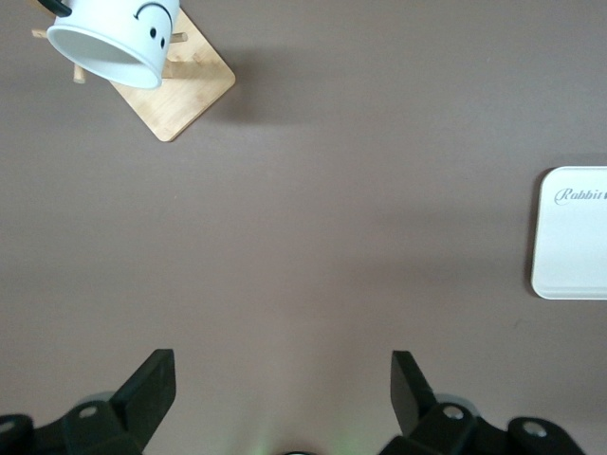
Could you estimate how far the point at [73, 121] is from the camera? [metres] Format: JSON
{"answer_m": 0.604}
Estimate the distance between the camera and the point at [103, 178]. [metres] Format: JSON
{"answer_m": 0.618}
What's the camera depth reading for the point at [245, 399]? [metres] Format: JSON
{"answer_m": 0.677}
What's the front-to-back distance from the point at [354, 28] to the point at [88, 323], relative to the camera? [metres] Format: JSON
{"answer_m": 0.099}
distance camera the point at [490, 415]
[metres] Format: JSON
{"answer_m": 0.665}
